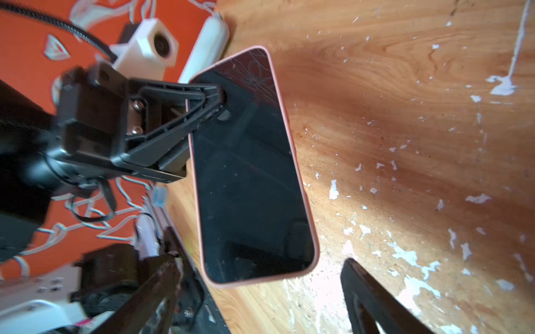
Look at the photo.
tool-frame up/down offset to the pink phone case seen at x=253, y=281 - Down: 1 centimetre.
